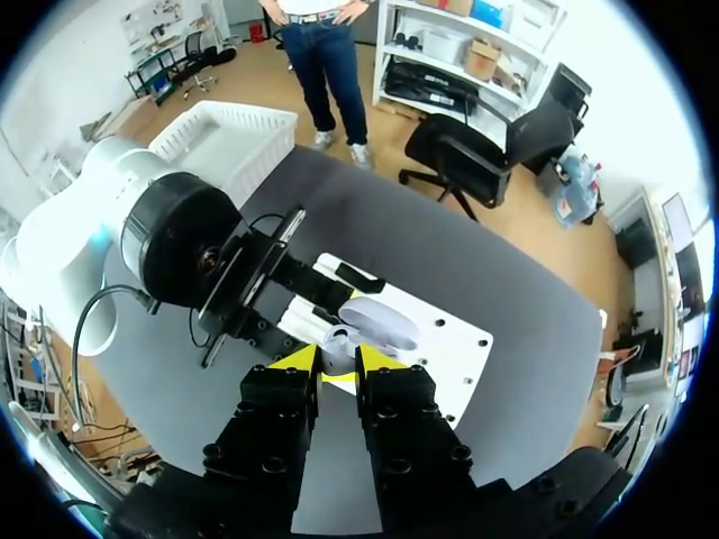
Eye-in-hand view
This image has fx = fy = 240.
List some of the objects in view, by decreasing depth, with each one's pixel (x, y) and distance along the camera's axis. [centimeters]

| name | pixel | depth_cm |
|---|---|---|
| black bag | [404, 80] | 140.6 |
| black office chair | [464, 160] | 77.5 |
| white plastic basket | [233, 147] | 45.5 |
| white board with holes | [455, 353] | 29.8 |

